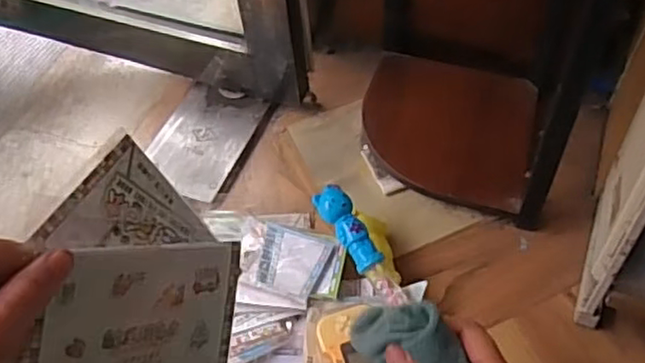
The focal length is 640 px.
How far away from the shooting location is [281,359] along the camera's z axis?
74.4 cm

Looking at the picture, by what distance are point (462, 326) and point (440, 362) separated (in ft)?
0.098

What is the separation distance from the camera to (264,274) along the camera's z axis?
2.497 feet

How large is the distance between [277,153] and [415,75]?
234mm

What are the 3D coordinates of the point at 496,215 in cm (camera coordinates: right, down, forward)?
(22.5, 4.3, 82.0)

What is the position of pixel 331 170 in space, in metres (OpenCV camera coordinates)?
(0.014, -0.017, 0.891)

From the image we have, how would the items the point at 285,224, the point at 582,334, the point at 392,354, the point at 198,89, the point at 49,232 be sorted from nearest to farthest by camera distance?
the point at 49,232, the point at 392,354, the point at 582,334, the point at 285,224, the point at 198,89

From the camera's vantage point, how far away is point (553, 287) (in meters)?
0.769

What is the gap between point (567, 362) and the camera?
71.4 cm

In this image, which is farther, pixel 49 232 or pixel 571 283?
pixel 571 283

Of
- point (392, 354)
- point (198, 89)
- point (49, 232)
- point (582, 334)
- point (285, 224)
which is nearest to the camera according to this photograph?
point (49, 232)

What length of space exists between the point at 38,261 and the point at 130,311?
7.0 cm

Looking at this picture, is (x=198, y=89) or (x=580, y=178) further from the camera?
(x=198, y=89)

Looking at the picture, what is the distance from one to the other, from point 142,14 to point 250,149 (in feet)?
0.783

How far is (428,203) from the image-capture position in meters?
0.841

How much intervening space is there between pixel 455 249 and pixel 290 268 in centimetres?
20.9

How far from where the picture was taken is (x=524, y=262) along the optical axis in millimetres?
794

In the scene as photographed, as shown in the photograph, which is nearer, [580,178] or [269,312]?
[269,312]

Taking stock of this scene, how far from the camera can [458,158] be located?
2.811 feet

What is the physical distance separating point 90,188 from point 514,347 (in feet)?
1.723

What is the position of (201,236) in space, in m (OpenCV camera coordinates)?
(-0.080, 0.036, 0.442)

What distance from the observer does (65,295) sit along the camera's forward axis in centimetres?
36.1

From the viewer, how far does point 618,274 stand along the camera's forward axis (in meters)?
0.652
